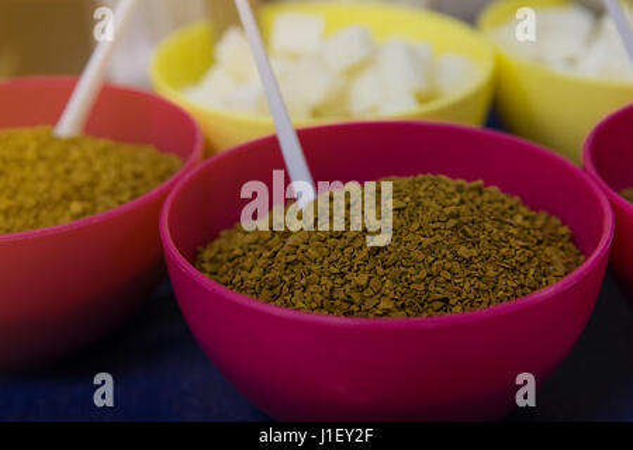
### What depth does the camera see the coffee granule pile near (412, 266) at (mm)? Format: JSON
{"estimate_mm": 364}

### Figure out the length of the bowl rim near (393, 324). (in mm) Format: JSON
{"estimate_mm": 135}

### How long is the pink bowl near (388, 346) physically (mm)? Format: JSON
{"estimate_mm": 130}

